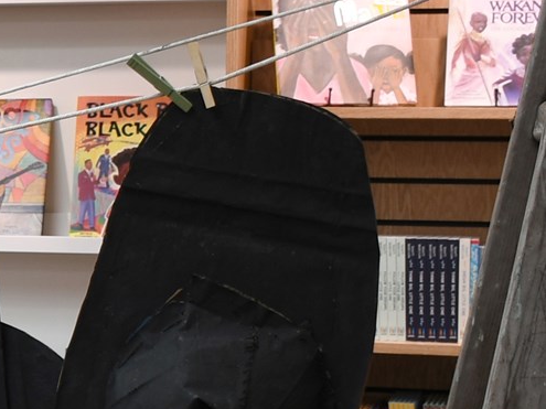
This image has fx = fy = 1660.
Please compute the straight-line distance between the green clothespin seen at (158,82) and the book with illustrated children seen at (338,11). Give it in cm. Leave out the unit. 131.1
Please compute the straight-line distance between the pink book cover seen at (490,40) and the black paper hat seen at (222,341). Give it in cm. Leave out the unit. 140.6
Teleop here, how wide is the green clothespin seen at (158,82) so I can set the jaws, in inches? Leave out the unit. 0.5
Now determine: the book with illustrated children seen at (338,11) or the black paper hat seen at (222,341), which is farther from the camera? book with illustrated children
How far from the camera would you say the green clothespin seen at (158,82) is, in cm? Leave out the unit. 161.7
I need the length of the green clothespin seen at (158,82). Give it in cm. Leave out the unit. 7.7
